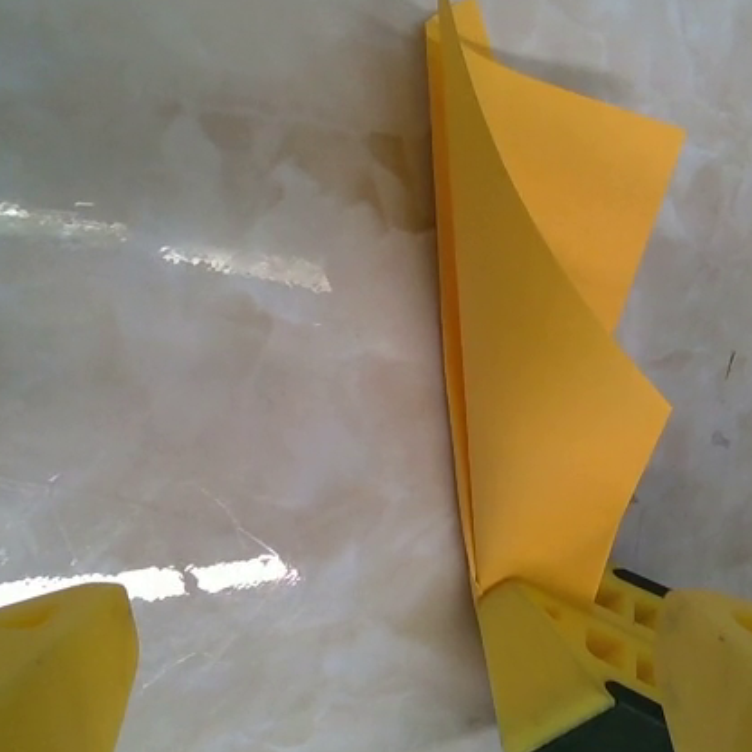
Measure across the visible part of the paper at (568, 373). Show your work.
True size: about 12.9 cm
Edge pixels: (553, 87), (581, 600)
Size in the image = sqrt((581 - 553)^2 + (600 - 87)^2) = 514 px
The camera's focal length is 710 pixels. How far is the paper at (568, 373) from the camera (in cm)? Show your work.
Distance = focal length * true size / size in the image = 710 * 12.9 / 514 = 17.8 cm
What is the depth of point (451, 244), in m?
0.163
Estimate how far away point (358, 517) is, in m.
0.172
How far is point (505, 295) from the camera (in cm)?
15.5
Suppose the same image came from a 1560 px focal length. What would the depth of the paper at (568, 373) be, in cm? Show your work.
Distance = focal length * true size / size in the image = 1560 * 12.9 / 514 = 39.2 cm
